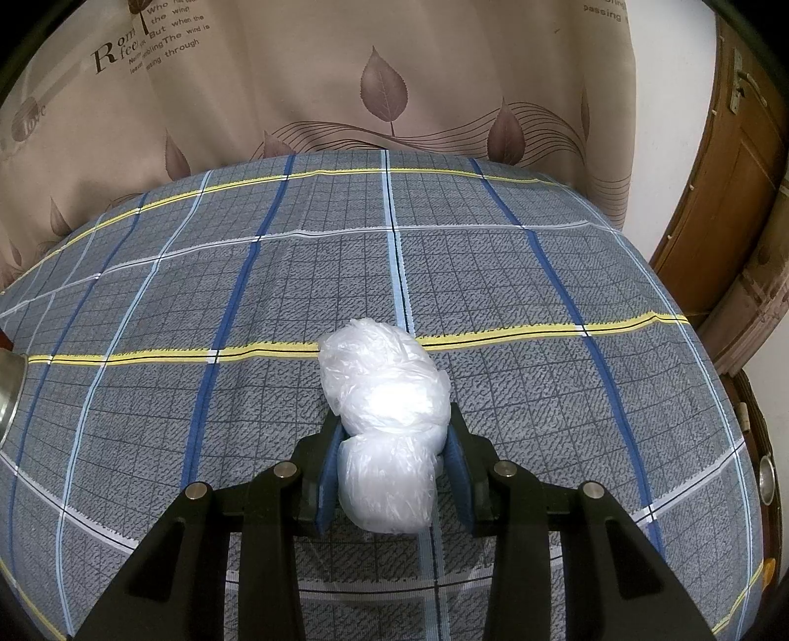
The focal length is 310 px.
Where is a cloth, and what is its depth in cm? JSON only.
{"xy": [168, 330], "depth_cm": 15.6}
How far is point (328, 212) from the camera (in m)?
0.23
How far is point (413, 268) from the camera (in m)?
0.19
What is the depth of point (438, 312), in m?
0.16
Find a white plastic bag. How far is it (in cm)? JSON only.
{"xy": [382, 381], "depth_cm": 9.8}
